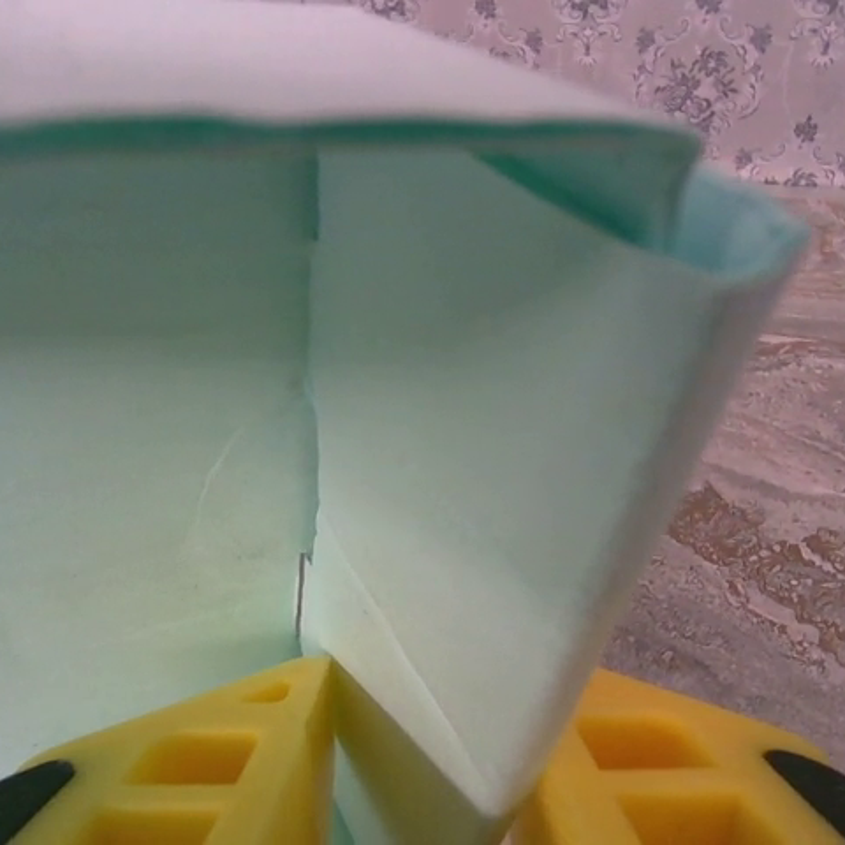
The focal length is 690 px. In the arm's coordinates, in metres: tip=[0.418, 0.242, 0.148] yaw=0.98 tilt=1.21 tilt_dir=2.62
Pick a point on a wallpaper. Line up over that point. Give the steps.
Wallpaper: at (803, 92)
Going straight down, the gripper lands at: (416, 683)
Error right in the image: about 0.193 m
Error up in the image: about 0.323 m
Image right, in the arm's axes = (cos(yaw), sin(yaw)) = (cos(0.98), sin(0.98)) = (0.557, 0.830)
Image up, in the arm's axes = (-sin(yaw), cos(yaw)) = (-0.830, 0.557)
Move = error right * image right + error up * image up = 0.193 * (0.557, 0.830) + 0.323 * (-0.830, 0.557) = (-0.161, 0.340) m
Target = tip + move = (0.418, 0.242) + (-0.161, 0.340) = (0.257, 0.582) m
Distance to move = sqrt((-0.161)^2 + 0.340^2) = 0.376 m
Lined up to begin with (within 0.02 m)? 0.376 >= 0.02, so no
